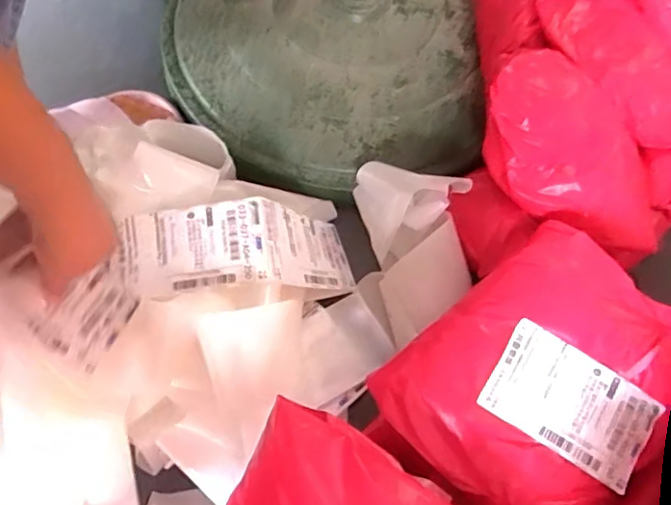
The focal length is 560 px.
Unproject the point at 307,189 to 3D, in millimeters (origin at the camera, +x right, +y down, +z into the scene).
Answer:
(-29, -66, 583)

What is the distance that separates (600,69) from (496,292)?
9.44 inches

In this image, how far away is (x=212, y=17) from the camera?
2.055 feet

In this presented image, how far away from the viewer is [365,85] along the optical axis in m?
0.59

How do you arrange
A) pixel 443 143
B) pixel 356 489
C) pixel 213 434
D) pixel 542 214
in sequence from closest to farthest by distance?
pixel 356 489, pixel 213 434, pixel 542 214, pixel 443 143

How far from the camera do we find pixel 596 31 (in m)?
0.54

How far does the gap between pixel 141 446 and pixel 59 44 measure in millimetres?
541

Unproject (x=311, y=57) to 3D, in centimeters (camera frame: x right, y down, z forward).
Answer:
(-2.6, -20.8, 59.7)

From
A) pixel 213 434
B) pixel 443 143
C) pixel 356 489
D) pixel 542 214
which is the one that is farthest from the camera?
pixel 443 143

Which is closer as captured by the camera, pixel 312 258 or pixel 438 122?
pixel 312 258

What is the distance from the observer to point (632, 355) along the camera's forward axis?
43.2 cm

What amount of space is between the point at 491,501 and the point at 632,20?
45.0cm

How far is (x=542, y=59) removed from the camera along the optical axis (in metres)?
0.51

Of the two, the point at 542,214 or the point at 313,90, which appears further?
the point at 313,90

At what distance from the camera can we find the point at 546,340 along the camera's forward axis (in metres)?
0.43

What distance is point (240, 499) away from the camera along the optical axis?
36.7 centimetres

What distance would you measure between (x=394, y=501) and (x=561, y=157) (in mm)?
325

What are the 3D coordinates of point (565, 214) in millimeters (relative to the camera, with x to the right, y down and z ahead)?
(205, -34, 500)

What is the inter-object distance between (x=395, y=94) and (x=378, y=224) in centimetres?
14.5

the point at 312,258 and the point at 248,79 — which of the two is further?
the point at 248,79

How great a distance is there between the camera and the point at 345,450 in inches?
14.73

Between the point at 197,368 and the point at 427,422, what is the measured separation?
0.627ft

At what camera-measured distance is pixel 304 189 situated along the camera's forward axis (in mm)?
582
